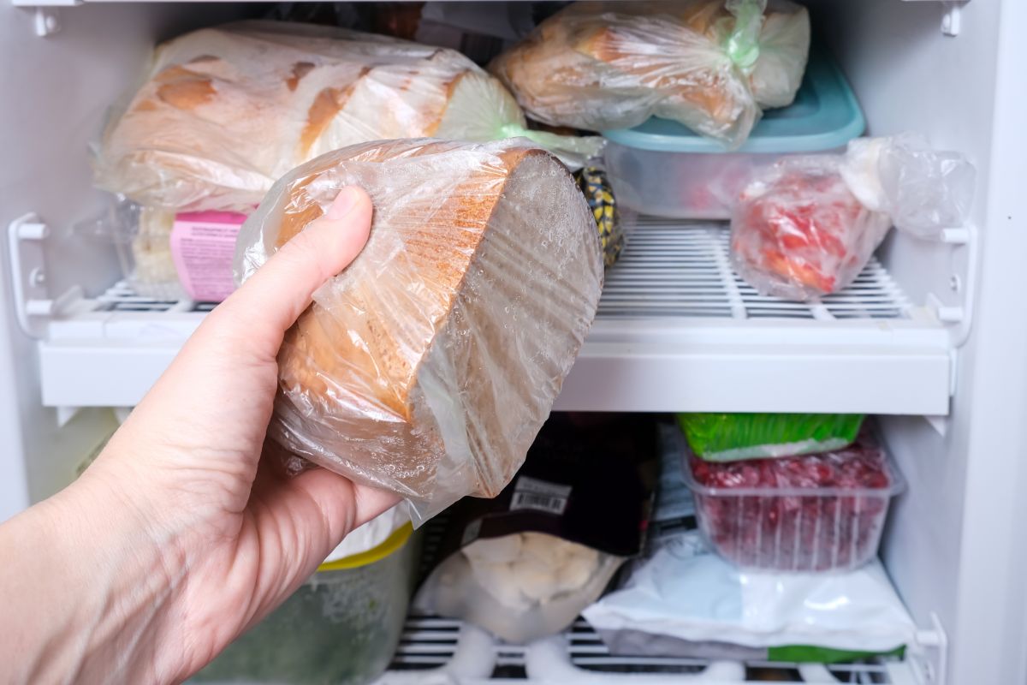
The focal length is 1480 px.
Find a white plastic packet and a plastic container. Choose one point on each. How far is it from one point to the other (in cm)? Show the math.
White plastic packet: at (751, 605), depth ≈ 81.3 cm
Plastic container: at (718, 174), depth ≈ 83.5 cm
Gap across the image ≈ 24.1 cm
Depth gap = 83.5 − 81.3 = 2.2 cm
Straight-line distance = √(gap across the image² + depth gap²) = √(24.1² + 2.2²) = 24.2 cm
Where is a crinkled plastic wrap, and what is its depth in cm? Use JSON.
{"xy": [288, 108], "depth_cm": 74.8}
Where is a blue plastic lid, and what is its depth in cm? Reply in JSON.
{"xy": [777, 127], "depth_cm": 83.3}
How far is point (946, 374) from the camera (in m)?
0.711
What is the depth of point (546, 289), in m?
0.611
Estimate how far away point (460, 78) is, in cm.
75.3
